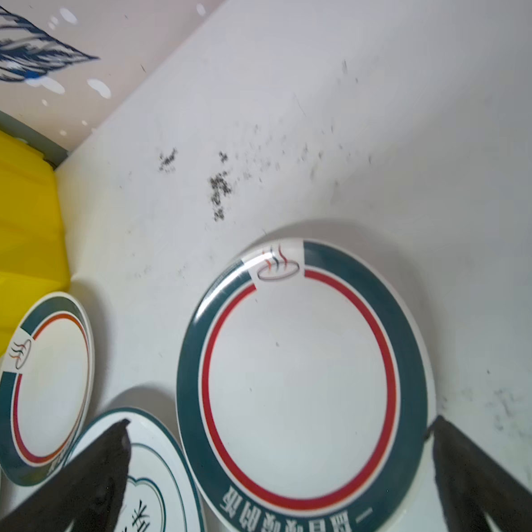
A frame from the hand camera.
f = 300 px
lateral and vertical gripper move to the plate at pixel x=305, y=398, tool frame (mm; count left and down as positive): -18, 82
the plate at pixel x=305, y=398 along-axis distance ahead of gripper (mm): 84
